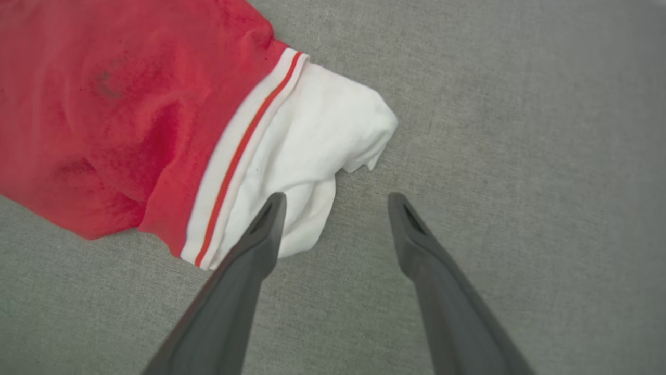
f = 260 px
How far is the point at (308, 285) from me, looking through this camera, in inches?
Around 6.0 in.
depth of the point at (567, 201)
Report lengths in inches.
About 6.8 in from the camera.
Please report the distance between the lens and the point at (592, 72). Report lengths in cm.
Close to 19.8 cm.
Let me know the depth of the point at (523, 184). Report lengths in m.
It's roughly 0.171 m from the lens.
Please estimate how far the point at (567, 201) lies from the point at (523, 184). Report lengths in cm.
Roughly 3.6 cm in a straight line.
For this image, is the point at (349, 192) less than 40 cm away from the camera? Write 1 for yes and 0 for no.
1
